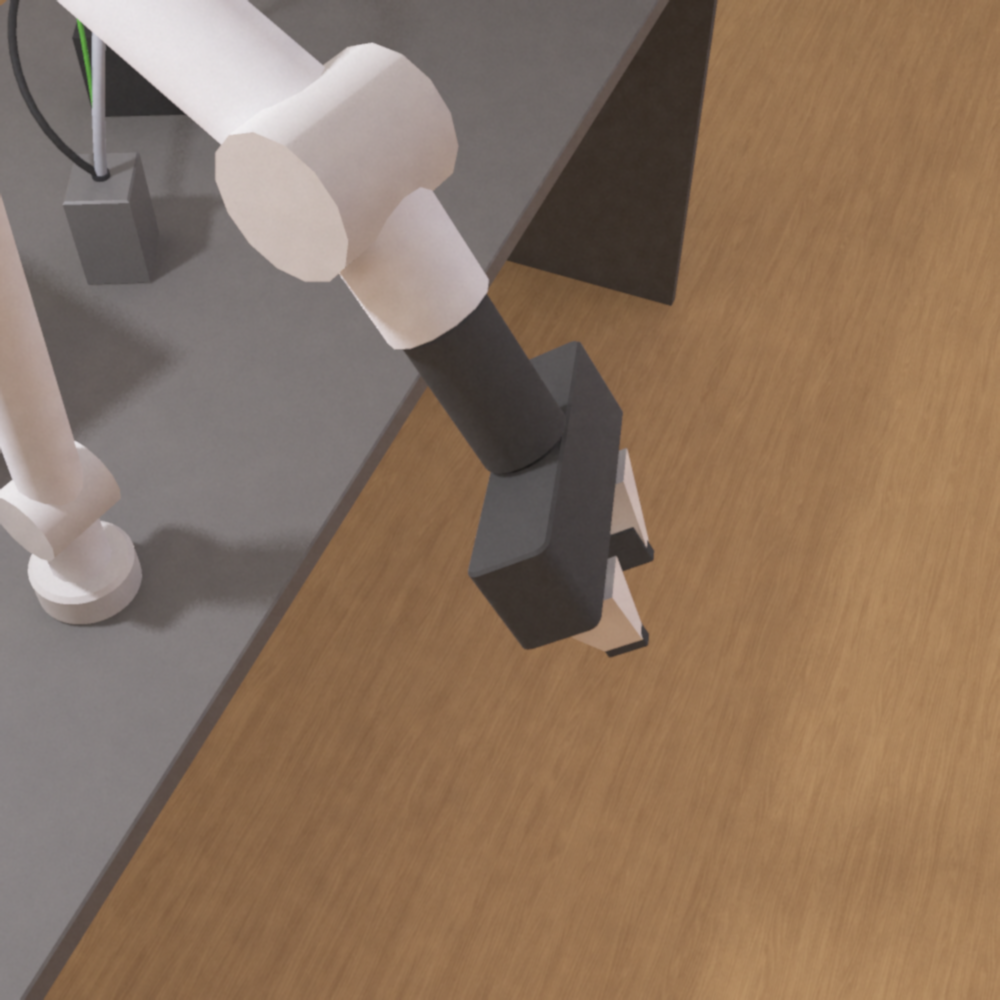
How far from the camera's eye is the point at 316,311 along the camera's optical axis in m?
1.240

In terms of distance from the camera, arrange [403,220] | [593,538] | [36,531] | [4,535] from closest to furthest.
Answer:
[403,220], [593,538], [36,531], [4,535]

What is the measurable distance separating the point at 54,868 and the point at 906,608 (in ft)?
4.420

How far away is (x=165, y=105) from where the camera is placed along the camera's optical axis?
1426mm

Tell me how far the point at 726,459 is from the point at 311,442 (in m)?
1.076

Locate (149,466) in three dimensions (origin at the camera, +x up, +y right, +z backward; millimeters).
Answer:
(29, -299, -1118)

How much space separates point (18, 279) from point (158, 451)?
0.365 meters

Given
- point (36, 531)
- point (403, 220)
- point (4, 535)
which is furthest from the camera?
point (4, 535)

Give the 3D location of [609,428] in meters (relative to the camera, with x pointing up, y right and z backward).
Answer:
(0.033, 0.050, -0.600)

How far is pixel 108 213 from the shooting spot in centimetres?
119.7

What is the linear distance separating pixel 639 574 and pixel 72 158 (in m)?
1.043

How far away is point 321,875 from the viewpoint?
163.9 cm

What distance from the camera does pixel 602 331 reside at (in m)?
2.260

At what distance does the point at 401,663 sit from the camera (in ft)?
6.021

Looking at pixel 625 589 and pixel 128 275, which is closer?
pixel 625 589

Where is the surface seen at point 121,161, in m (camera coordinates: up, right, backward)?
(0.316, -0.353, -1.225)

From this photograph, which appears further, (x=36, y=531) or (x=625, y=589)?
(x=36, y=531)

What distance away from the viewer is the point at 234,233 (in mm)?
1312

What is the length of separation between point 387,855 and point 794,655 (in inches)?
24.86

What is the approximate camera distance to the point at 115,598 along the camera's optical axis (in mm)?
1006

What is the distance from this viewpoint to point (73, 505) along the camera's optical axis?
3.064ft

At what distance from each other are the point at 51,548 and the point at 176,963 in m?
0.826

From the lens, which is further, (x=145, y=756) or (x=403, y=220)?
(x=145, y=756)
